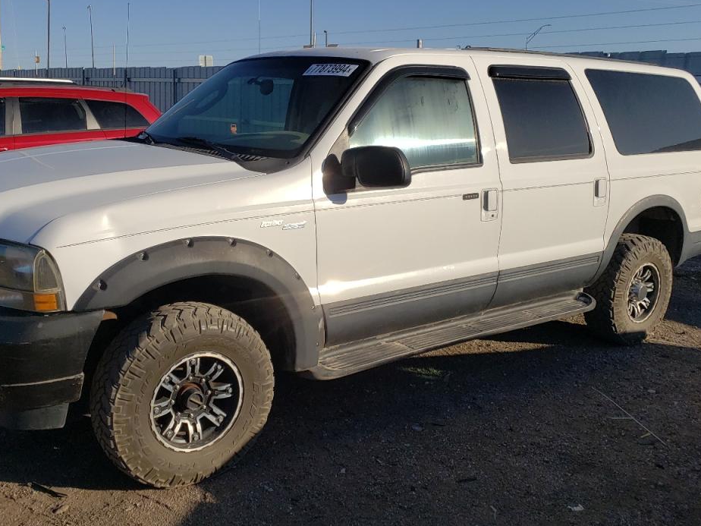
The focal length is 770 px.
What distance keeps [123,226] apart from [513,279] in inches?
104

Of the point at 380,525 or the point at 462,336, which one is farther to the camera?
the point at 462,336

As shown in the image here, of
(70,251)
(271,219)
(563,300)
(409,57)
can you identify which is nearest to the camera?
(70,251)

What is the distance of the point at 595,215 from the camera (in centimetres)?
542

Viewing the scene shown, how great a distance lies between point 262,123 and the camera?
14.3 feet

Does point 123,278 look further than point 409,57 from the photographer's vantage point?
No

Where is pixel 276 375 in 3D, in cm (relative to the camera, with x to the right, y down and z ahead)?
(-49, 74, 508)

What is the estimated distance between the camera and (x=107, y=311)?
334cm

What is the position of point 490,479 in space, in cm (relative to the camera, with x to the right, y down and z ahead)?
(70, 108, 387)

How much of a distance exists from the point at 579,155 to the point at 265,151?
233 centimetres

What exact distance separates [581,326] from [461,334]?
2.27 metres

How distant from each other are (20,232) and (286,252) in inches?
48.4

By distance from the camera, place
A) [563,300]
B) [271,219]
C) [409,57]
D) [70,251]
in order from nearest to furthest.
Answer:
[70,251] → [271,219] → [409,57] → [563,300]

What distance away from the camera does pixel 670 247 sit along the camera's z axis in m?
6.39

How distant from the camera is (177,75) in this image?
60.5 feet

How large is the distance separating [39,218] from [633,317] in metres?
4.62

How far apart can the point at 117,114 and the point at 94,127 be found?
0.34m

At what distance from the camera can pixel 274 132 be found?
4.24 metres

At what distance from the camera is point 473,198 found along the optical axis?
14.9 ft

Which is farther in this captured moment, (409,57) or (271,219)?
(409,57)

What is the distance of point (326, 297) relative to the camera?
3.98m

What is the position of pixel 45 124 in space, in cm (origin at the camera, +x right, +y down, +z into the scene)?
(-360, -164, 902)

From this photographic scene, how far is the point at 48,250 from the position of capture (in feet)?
9.97
